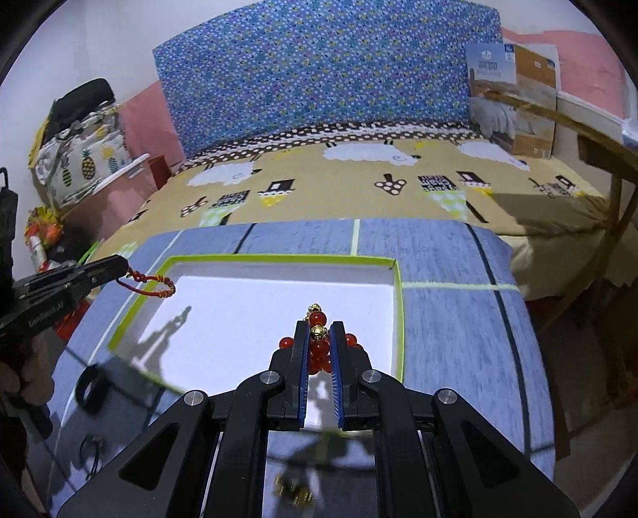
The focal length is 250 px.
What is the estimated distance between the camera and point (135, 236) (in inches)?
22.98

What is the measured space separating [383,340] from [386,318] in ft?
0.07

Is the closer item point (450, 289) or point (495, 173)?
point (450, 289)

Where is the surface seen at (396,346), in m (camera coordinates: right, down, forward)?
(0.059, 0.059, 0.168)

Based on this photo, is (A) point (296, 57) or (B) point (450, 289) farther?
(A) point (296, 57)

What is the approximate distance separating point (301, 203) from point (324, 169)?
221 mm

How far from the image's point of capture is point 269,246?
1.028ft

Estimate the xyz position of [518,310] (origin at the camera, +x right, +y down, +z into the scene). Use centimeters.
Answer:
(19.7, 4.2, 17.8)

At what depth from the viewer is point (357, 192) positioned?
0.55 meters

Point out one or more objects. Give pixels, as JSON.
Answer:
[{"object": "red bead bracelet", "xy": [318, 342]}]

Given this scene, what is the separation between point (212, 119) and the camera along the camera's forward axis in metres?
1.11

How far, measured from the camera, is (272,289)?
0.845ft

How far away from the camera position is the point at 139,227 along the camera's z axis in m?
0.62

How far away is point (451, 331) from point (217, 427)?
7.53 inches

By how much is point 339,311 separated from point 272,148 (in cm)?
98.9

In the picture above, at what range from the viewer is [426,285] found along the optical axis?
226mm

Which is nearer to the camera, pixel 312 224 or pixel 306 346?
pixel 306 346

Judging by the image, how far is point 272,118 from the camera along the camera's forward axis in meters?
1.12
